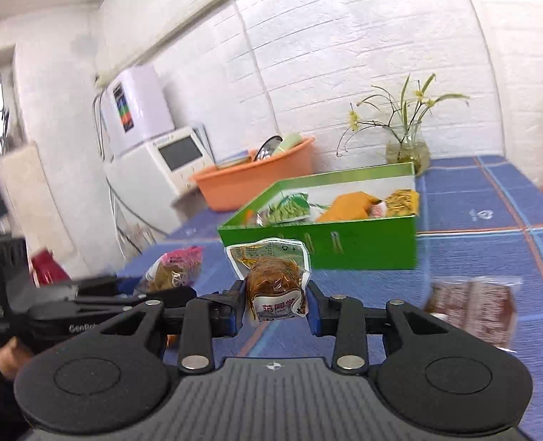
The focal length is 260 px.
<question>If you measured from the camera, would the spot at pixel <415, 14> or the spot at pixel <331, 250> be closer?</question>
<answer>spot at pixel <331, 250></answer>
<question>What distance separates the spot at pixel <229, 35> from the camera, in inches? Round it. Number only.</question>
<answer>27</answer>
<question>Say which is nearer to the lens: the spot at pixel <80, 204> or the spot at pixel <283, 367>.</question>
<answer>spot at pixel <283, 367></answer>
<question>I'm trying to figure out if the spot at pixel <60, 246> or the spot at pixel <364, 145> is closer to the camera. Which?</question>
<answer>spot at pixel <364, 145></answer>
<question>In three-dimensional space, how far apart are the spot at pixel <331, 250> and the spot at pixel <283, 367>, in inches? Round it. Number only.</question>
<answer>10</answer>
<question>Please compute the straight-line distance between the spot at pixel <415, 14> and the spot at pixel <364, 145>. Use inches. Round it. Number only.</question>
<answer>16</answer>
